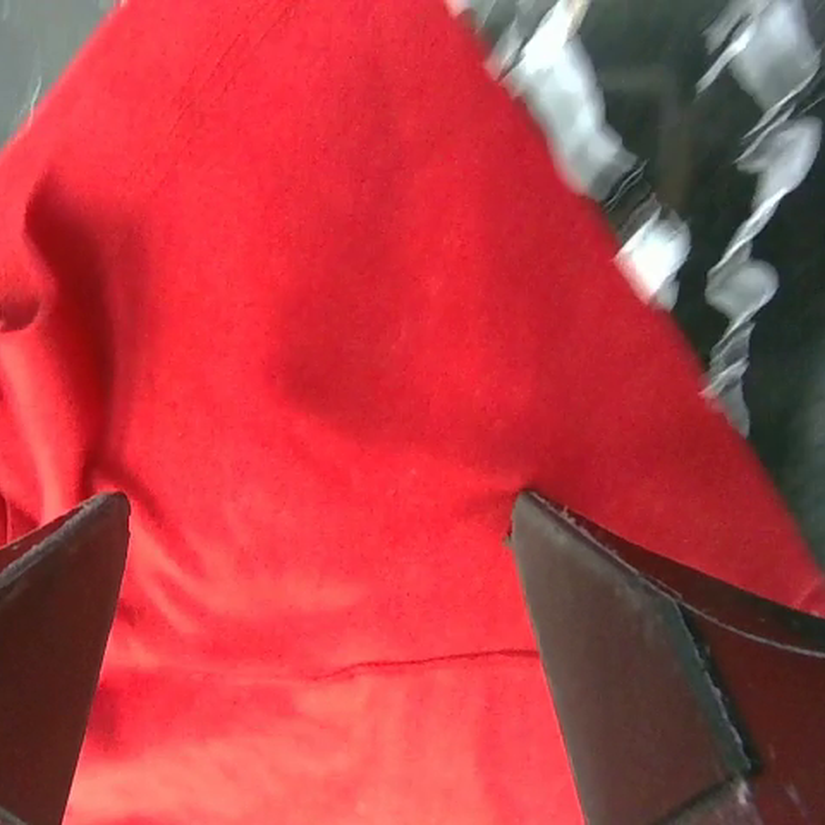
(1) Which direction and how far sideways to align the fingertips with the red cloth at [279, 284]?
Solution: 0.8 cm to the left
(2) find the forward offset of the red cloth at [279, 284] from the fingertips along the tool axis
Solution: 3.4 cm
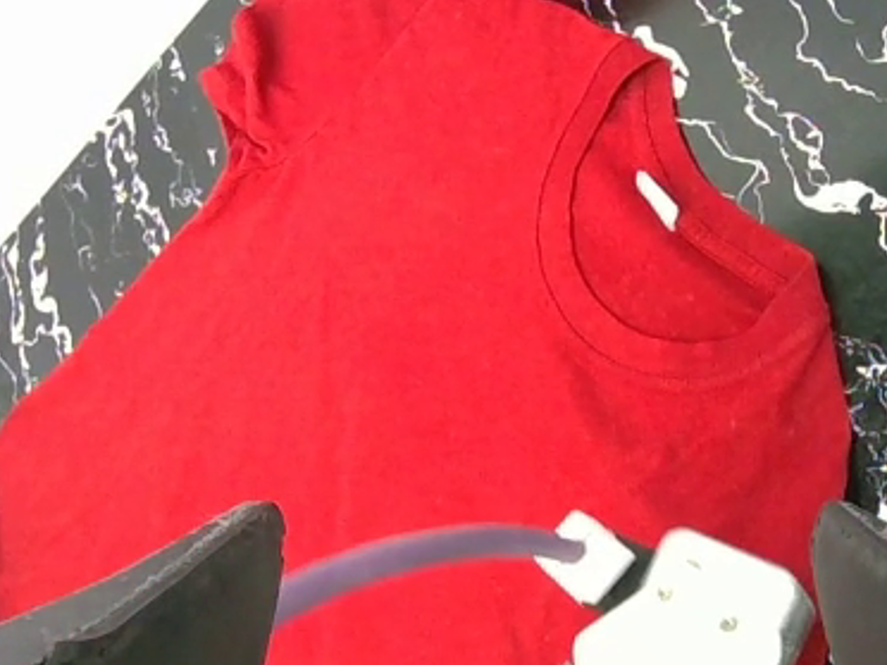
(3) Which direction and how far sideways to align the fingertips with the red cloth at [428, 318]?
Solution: 7.0 cm to the left
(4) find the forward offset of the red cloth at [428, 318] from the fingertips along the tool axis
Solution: 30.1 cm
